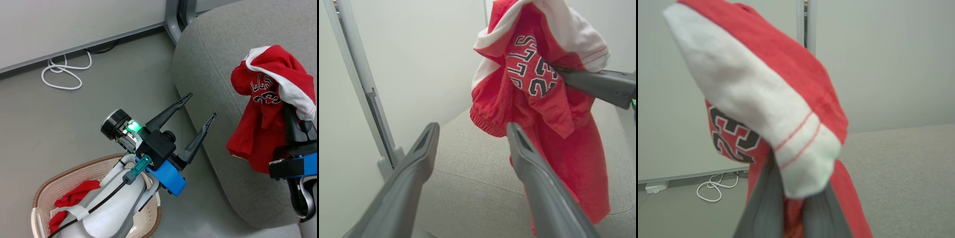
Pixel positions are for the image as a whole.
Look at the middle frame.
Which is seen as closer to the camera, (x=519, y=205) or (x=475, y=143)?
(x=519, y=205)

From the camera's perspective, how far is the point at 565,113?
0.16m

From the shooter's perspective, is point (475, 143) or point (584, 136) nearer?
point (584, 136)

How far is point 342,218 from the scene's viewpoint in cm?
57.2

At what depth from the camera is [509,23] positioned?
12.8cm

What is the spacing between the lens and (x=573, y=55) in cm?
14.7

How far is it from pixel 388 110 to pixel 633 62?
1.26m

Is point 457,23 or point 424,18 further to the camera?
point 457,23

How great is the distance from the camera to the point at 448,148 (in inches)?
18.34

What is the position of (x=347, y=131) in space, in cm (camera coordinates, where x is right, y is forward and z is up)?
(-42.7, 57.1, -4.2)

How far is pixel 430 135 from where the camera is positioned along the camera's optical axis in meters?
0.09

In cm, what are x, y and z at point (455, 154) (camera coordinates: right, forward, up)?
(-5.4, 43.8, -8.9)

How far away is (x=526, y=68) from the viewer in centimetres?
14.4

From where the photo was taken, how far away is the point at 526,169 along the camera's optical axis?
7.6 cm

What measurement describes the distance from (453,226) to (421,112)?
564mm

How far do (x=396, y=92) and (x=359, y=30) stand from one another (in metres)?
0.25

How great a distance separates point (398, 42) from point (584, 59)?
741 mm
